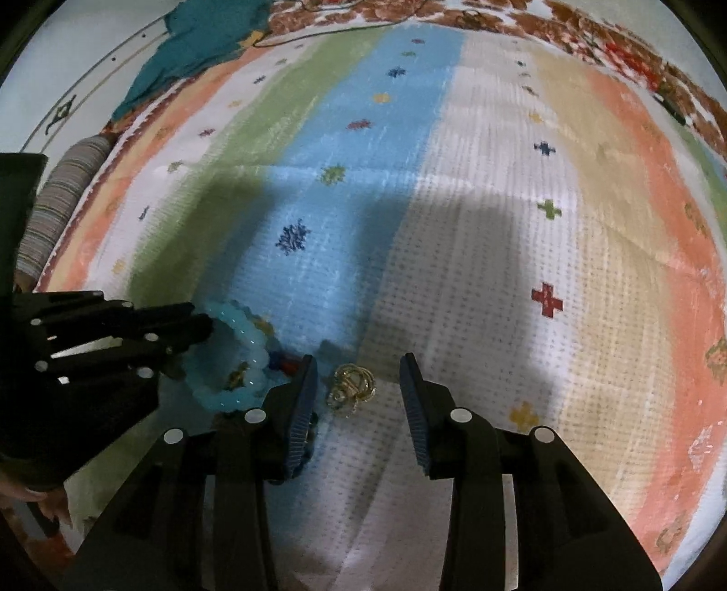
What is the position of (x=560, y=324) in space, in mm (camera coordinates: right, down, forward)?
(96, 14, 112)

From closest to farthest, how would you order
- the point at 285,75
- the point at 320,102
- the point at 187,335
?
the point at 187,335
the point at 320,102
the point at 285,75

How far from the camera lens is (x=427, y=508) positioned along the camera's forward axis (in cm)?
9.5

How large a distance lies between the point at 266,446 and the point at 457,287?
0.10m

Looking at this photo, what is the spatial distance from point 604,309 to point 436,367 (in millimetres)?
99

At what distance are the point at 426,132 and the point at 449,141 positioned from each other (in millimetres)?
20

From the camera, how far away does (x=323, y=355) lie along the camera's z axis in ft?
0.43

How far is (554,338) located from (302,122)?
0.25 m

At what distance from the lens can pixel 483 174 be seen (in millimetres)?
152

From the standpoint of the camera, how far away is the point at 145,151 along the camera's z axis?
277mm

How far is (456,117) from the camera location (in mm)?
178

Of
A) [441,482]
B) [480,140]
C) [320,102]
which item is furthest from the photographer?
[320,102]

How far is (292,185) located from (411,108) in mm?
119

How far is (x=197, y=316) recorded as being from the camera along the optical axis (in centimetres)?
14.0

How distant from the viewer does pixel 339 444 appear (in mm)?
114

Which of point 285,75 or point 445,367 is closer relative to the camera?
point 445,367

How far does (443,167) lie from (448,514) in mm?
190

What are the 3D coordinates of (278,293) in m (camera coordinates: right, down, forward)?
(-0.046, -0.001, 0.147)

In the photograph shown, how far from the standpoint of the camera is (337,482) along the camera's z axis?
0.11 metres

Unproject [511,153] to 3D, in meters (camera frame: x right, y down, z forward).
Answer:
(0.101, -0.097, 0.155)

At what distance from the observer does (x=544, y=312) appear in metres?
0.12

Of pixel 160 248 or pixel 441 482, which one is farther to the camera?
pixel 160 248

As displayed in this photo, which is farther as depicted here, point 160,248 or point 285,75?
point 285,75
